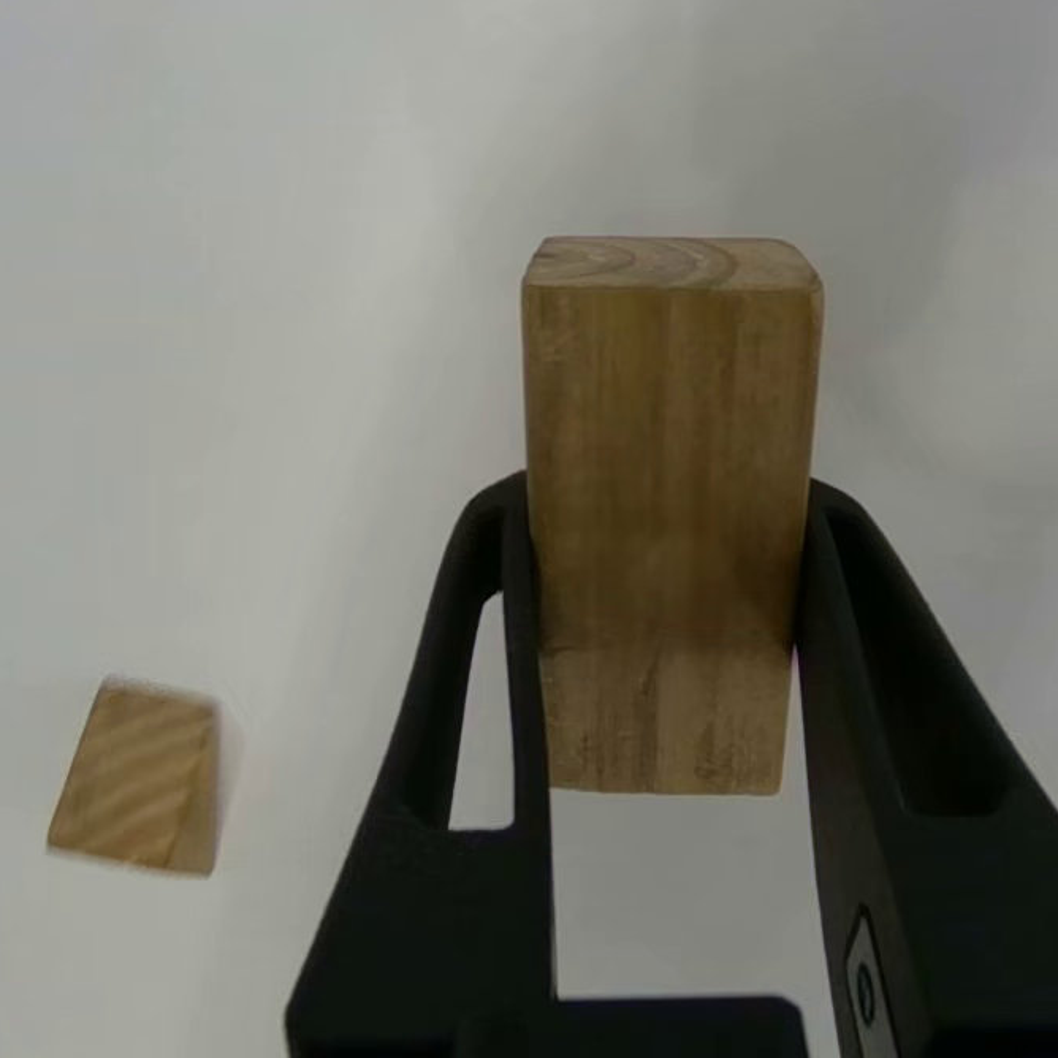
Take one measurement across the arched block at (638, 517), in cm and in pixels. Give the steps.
Actual size ≈ 2.9 cm
Edge pixels: (531, 517), (805, 517)
Size in the image = 805 - 531 = 274 px
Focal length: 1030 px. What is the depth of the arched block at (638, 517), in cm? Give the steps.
Distance from the camera = focal length * actual size / size in the image = 1030 * 2.9 / 274 = 10.9 cm
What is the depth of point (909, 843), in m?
0.076
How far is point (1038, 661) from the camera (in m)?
0.196
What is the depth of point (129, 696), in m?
0.214
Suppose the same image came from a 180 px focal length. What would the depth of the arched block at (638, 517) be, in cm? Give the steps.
Distance from the camera = focal length * actual size / size in the image = 180 * 2.9 / 274 = 1.9 cm
